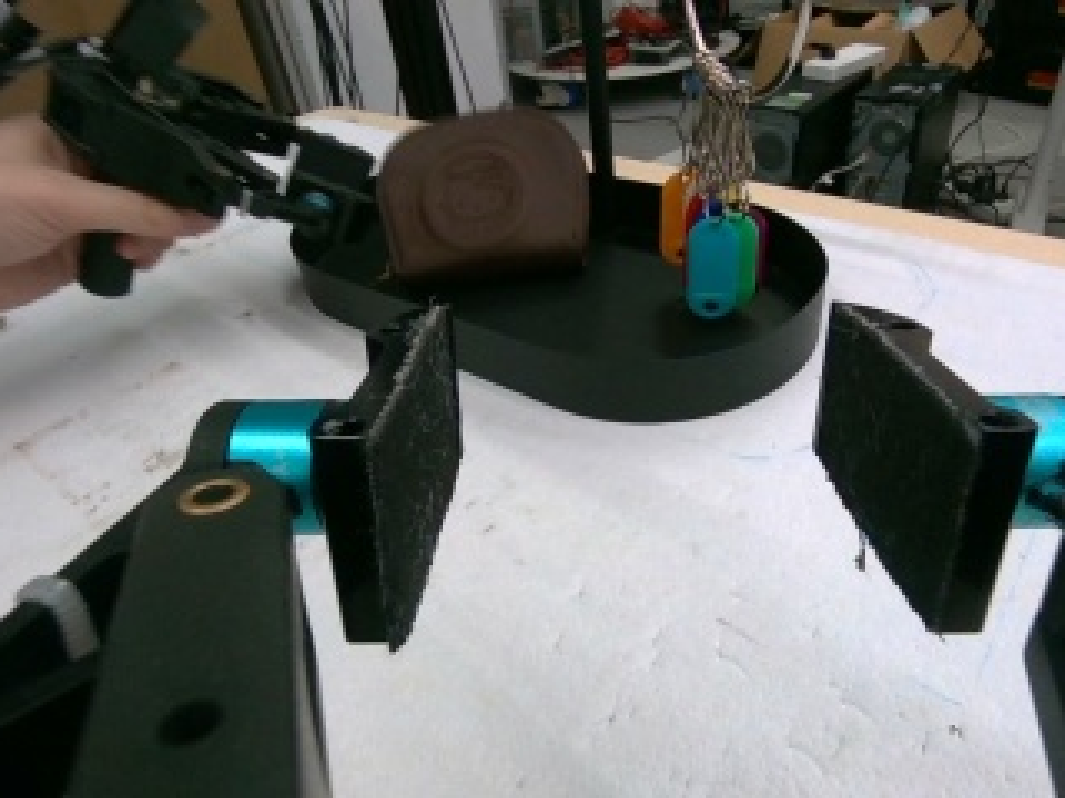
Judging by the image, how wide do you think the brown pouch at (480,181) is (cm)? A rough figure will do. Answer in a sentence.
The brown pouch at (480,181) is roughly 10cm across.
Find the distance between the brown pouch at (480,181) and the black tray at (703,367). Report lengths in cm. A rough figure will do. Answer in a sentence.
In the real scene, the brown pouch at (480,181) and the black tray at (703,367) are separated by 16cm, point to point.
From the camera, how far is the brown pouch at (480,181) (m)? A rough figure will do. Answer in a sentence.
Seen from the camera, the brown pouch at (480,181) lies at a depth of 0.35m.
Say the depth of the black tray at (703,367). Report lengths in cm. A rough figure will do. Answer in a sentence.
The camera sees the black tray at (703,367) at a depth of 27cm.
